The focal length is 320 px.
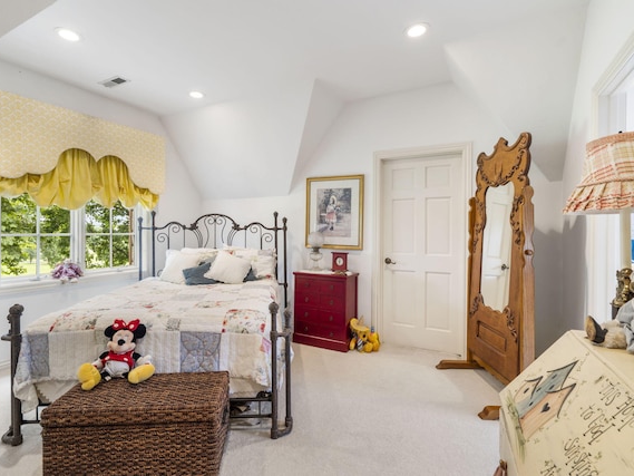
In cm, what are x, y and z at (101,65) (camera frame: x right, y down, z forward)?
(-185, -148, 269)

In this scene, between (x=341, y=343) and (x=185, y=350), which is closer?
(x=185, y=350)

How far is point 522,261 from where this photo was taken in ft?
6.88

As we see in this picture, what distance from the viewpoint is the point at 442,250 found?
329 centimetres

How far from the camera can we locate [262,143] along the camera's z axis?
12.1 ft

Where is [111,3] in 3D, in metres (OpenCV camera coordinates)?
(-1.28, -1.46, 1.95)

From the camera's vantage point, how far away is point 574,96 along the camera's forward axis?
2.35 meters

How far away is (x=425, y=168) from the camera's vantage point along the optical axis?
3.36 m

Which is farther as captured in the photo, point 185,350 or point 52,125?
point 52,125

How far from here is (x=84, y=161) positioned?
314 centimetres

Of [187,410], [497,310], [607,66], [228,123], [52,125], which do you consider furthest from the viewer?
[228,123]

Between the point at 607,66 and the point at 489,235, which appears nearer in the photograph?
the point at 607,66

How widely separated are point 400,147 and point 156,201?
9.47 feet

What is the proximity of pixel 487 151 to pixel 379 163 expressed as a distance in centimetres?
100

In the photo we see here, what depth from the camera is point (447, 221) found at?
327 cm

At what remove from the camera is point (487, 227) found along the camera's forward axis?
8.60 feet

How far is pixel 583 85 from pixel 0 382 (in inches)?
187

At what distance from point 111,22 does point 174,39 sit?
40cm

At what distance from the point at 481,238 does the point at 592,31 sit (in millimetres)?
1454

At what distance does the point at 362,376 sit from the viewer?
2.70 meters

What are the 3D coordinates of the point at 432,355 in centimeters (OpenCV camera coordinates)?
(114, 116, 322)

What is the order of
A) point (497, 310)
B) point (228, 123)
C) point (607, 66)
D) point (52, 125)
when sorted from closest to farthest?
point (607, 66) < point (497, 310) < point (52, 125) < point (228, 123)

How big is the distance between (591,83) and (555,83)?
1.04 feet
